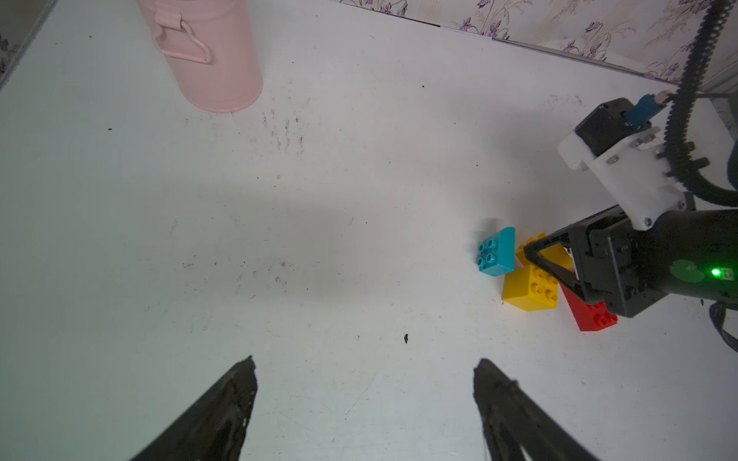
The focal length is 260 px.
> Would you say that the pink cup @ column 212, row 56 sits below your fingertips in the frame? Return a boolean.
False
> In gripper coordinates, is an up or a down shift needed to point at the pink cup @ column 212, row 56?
Up
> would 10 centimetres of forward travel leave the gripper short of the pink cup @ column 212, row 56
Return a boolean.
True
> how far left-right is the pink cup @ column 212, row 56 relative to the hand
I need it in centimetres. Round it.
Left 14 centimetres
